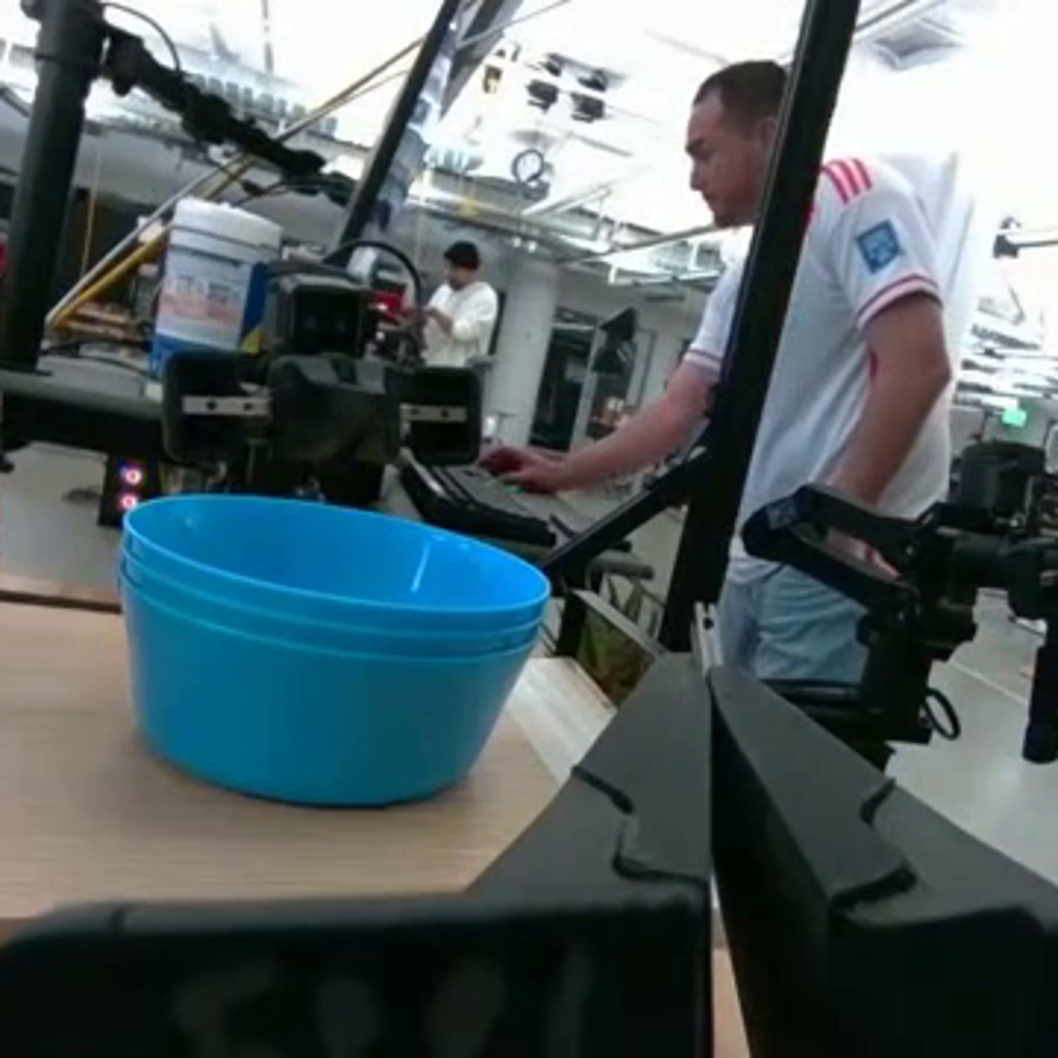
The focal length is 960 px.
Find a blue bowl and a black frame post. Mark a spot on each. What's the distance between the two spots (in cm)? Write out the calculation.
Blue bowl: pixel (310, 724), depth ≈ 25.6 cm
Black frame post: pixel (759, 321), depth ≈ 81.2 cm
Gap in the image plane ≈ 30.8 cm
Depth gap = 81.2 - 25.6 = 55.6 cm
Total distance = √(gap in the image plane² + depth gap²) = √(30.8² + 55.6²) = 63.6 cm
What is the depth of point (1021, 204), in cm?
426.3
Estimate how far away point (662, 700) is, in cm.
9.2
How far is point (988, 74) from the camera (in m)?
3.829
